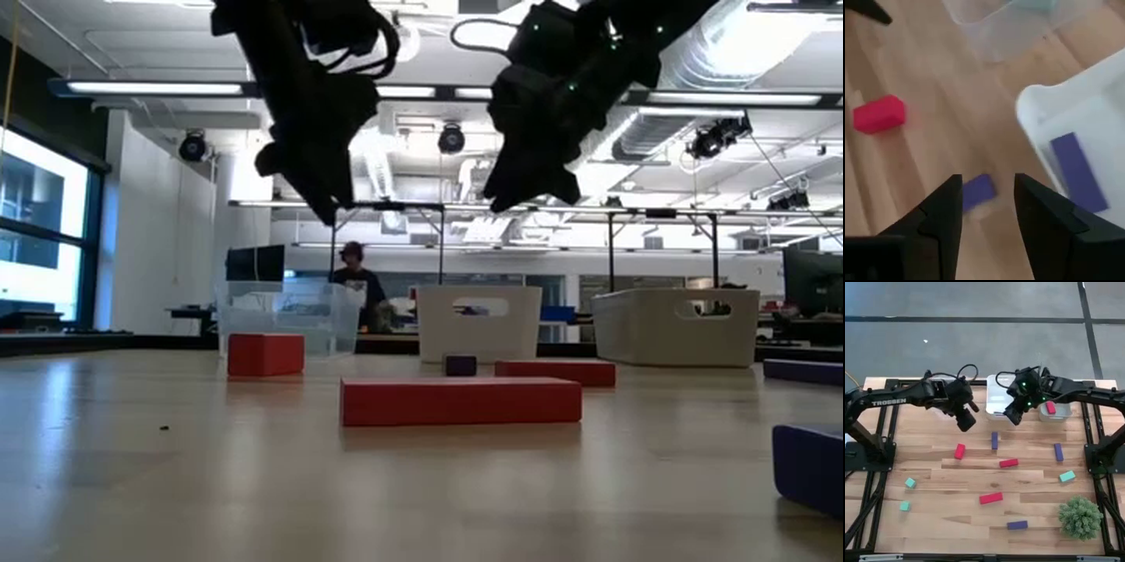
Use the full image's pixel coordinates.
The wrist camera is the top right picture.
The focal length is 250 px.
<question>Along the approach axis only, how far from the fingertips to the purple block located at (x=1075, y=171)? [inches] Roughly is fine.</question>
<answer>4in</answer>
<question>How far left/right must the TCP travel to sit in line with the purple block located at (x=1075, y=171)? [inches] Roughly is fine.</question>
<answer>right 4in</answer>
